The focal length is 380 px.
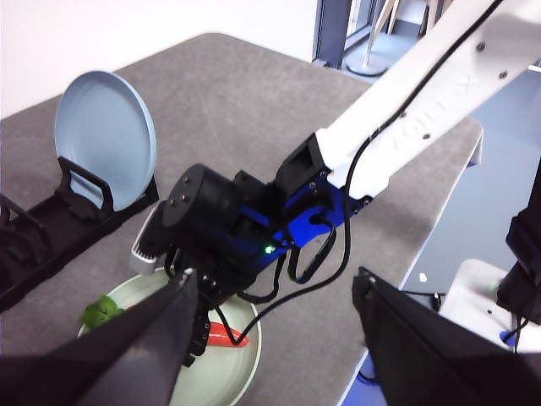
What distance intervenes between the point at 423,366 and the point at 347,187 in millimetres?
231

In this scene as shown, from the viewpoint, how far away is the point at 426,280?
1476 millimetres

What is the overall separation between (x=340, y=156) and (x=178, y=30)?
0.92 metres

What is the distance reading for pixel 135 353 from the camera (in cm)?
8.6

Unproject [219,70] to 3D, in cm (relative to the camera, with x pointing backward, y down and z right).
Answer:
(-94.3, -32.6, -14.1)

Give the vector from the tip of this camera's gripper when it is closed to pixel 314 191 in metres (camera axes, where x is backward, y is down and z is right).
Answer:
(-0.180, -0.037, 0.030)

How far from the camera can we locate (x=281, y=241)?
0.34 meters

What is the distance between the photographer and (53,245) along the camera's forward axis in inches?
20.52

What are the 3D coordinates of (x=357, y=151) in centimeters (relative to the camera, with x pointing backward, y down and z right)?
(-29.5, -4.0, 6.2)

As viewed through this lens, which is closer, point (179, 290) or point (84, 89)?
point (179, 290)

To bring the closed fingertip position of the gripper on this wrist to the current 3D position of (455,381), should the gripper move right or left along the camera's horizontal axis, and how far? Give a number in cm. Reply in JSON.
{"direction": "right", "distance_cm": 3.4}

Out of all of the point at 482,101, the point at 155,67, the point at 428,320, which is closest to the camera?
the point at 428,320

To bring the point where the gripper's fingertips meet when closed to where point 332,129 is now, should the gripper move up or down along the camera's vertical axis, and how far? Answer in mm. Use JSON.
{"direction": "up", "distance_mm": 86}

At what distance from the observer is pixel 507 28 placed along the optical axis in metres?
0.25

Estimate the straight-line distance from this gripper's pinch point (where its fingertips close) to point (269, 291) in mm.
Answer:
381

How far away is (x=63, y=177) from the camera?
1.913 feet

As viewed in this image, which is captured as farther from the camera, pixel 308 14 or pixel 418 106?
pixel 308 14

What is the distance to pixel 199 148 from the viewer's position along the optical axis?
71.6 cm

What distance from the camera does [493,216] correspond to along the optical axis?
5.714 feet

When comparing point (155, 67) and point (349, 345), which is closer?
point (349, 345)

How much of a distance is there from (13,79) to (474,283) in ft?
2.89

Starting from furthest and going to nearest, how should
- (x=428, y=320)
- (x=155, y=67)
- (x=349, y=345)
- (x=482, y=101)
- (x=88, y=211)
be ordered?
1. (x=155, y=67)
2. (x=88, y=211)
3. (x=349, y=345)
4. (x=482, y=101)
5. (x=428, y=320)

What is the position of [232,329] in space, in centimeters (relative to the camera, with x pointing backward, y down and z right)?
(-44.7, 14.6, -5.2)

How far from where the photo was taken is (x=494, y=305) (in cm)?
49.3

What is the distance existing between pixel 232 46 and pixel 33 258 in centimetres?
76.7

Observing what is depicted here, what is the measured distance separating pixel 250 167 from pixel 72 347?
61.0cm

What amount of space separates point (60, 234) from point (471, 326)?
1.824ft
